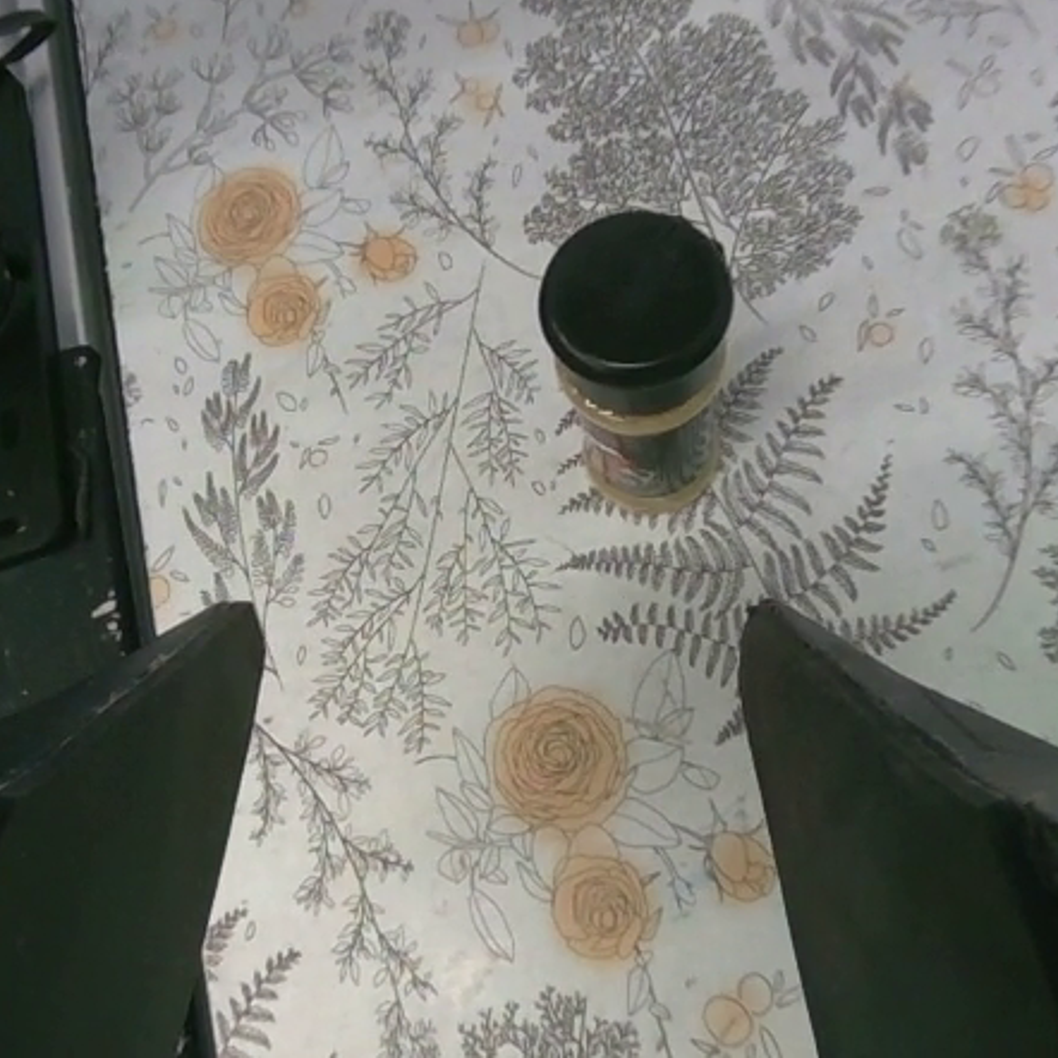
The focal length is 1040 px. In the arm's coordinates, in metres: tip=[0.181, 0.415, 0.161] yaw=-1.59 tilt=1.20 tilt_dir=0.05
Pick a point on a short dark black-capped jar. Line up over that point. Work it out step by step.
Short dark black-capped jar: pixel (637, 367)
Spot straight below the gripper: (598, 729)
Error right in the picture ≈ 0.020 m
Error up in the picture ≈ 0.062 m
Picture right, in the arm's axes = (cos(yaw), sin(yaw)) = (cos(-1.59), sin(-1.59)) = (-0.019, -1.000)
Picture up, in the arm's axes = (-sin(yaw), cos(yaw)) = (1.000, -0.019)
Move = error right × picture right + error up × picture up = 0.020 × (-0.019, -1.000) + 0.062 × (1.000, -0.019) = (0.062, -0.021) m
Target = tip + move = (0.181, 0.415) + (0.062, -0.021) = (0.243, 0.394) m
Length of the move = √(0.062² + (-0.021)²) = 0.065 m
Lined up before moving (within 0.02 m)? 0.065 ≥ 0.02, so no
